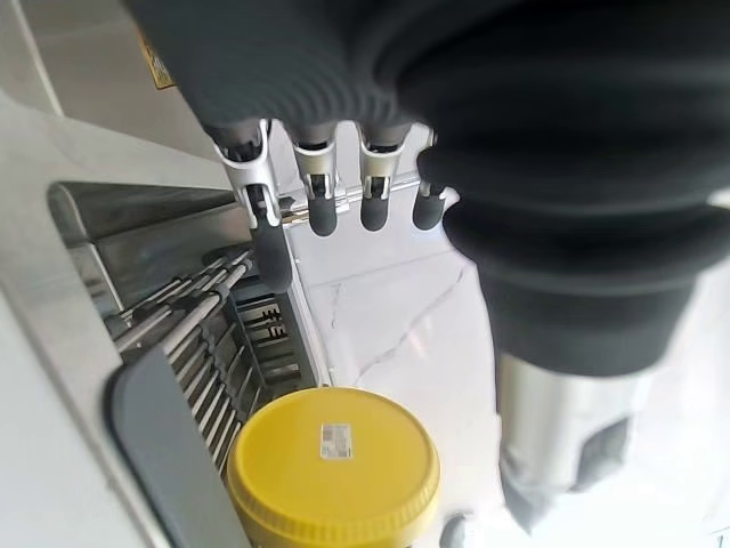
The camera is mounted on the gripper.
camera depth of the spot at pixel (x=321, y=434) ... 32.8 cm
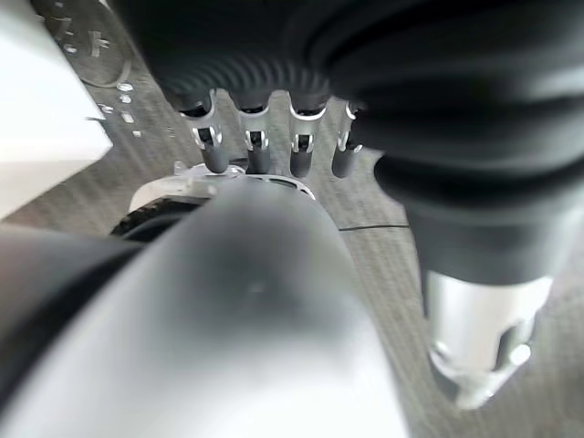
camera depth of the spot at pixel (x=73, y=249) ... 8.8 cm
